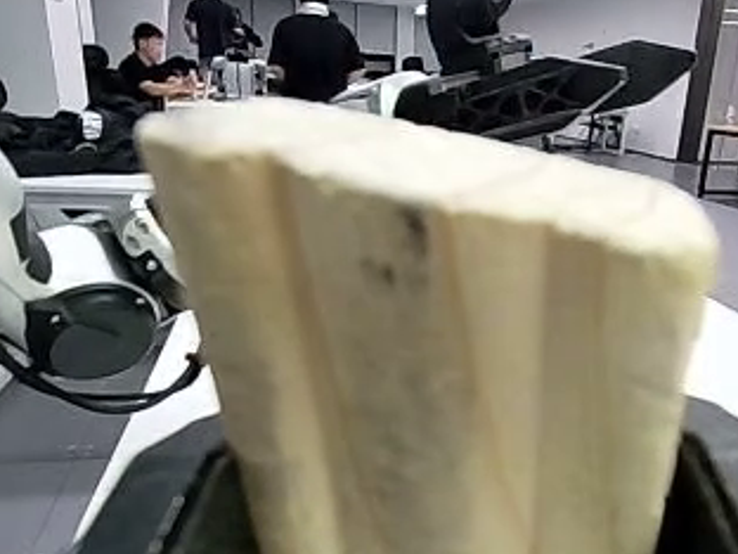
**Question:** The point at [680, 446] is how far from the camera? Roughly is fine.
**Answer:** About 65 mm

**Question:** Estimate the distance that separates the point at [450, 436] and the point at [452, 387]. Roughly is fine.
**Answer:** About 5 mm

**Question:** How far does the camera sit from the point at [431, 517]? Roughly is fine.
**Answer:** About 67 mm

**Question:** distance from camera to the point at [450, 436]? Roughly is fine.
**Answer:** About 64 mm

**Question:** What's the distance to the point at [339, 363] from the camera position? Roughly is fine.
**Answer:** About 64 mm

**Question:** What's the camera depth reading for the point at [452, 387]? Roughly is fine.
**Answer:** About 62 mm

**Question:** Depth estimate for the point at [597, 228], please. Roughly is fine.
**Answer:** About 55 mm

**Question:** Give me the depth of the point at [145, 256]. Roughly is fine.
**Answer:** About 438 mm

